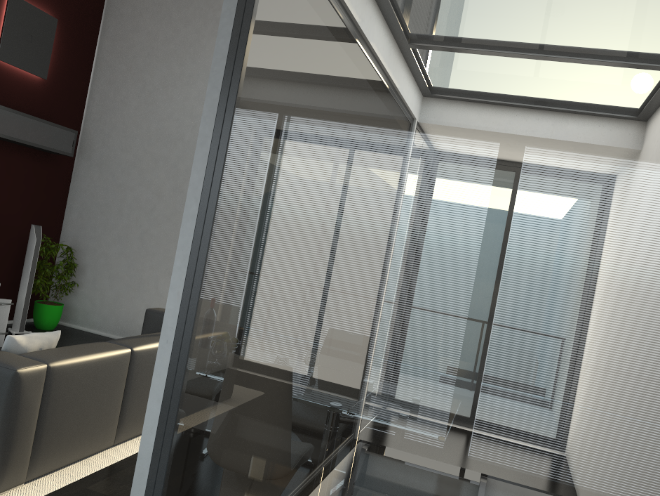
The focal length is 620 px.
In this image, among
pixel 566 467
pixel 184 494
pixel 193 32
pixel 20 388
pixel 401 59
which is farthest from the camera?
pixel 193 32

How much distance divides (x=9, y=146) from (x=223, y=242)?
5.66 metres

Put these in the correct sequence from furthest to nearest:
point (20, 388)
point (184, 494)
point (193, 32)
point (193, 32), point (20, 388), point (184, 494)

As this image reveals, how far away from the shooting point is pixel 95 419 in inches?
147

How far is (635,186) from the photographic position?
164 centimetres

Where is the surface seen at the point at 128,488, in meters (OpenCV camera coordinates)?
(-1.12, 1.34, 3.50)

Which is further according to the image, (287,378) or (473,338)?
(287,378)

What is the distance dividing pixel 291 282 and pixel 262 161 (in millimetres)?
390

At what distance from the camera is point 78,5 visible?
717 cm

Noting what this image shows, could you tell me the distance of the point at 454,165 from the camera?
5.84ft

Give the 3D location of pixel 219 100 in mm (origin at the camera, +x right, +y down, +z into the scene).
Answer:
(-354, -475, 1998)

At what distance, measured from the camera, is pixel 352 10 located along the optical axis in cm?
189

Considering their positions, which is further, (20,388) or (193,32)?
(193,32)

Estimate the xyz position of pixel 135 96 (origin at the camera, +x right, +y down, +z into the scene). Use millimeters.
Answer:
(-2309, -1796, 7391)

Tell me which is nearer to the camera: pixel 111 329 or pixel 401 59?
pixel 401 59

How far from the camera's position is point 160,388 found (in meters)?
2.01

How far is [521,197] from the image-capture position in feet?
5.66

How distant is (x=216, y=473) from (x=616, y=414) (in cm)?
118

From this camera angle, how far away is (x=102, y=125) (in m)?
7.50

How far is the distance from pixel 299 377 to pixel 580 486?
2.71 feet

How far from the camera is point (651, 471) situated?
1602 millimetres

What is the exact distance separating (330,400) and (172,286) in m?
0.63

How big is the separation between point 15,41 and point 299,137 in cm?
573
